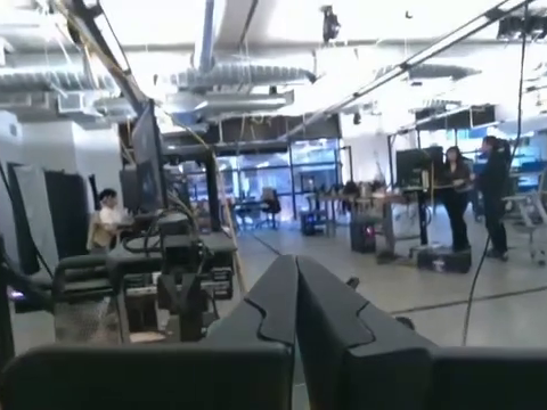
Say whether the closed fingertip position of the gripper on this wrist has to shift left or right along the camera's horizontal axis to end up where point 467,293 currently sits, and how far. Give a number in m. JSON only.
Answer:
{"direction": "right", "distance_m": 1.755}

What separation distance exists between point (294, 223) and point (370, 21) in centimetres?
289.6

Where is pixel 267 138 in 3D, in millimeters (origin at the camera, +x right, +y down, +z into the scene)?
(-98, -1005, 5583)

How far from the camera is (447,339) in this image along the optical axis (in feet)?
8.290

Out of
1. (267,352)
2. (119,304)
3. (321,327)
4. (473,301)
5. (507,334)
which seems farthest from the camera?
(473,301)

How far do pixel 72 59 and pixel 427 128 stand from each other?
466.0 centimetres

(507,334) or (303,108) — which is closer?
(507,334)

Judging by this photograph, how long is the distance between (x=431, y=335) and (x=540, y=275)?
1863mm

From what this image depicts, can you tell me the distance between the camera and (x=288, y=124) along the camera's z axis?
5.568 m

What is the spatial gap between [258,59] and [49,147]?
117.37 inches

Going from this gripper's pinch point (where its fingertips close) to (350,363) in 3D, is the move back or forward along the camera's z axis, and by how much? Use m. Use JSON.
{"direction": "back", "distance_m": 0.049}

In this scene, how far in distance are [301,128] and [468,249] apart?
281.7 centimetres

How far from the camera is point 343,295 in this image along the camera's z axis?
0.256ft

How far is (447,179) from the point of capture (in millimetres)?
4226

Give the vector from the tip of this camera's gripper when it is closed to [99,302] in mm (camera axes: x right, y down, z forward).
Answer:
(-313, 152, 528)

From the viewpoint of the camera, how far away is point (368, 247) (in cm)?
514.6

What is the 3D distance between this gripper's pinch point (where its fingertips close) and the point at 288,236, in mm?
5642

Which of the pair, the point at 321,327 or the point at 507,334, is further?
the point at 507,334

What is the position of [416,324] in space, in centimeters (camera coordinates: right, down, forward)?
(108.5, 90.5, 281.2)

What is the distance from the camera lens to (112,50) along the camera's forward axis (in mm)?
2949

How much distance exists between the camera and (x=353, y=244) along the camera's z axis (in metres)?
5.295

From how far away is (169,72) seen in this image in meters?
4.289

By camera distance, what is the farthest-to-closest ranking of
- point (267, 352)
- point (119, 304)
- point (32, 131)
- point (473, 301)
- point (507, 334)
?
point (32, 131) → point (473, 301) → point (507, 334) → point (119, 304) → point (267, 352)

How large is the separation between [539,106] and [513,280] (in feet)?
9.199

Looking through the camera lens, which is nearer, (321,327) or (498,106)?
(321,327)

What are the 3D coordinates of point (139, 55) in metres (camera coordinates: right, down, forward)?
(-1.514, -1.693, 4.125)

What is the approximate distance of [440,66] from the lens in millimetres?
4882
